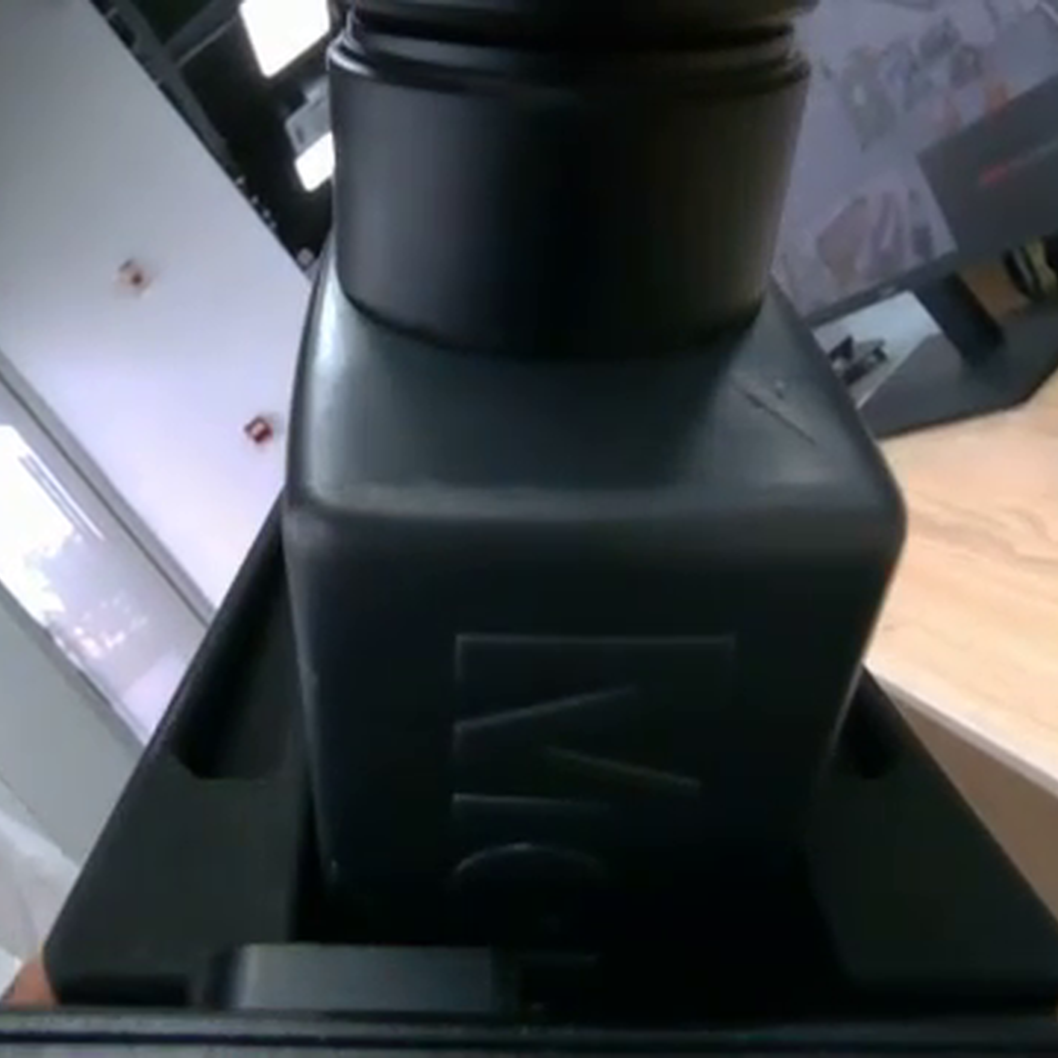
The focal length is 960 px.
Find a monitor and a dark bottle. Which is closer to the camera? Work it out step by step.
Monitor: pixel (983, 142), depth ≈ 73.6 cm
Dark bottle: pixel (592, 512), depth ≈ 5.6 cm
Compare the depths: 5.6 < 73.6
Closer to the camera: dark bottle
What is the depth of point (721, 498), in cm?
5.7
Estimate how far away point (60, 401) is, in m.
3.693
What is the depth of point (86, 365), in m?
3.665
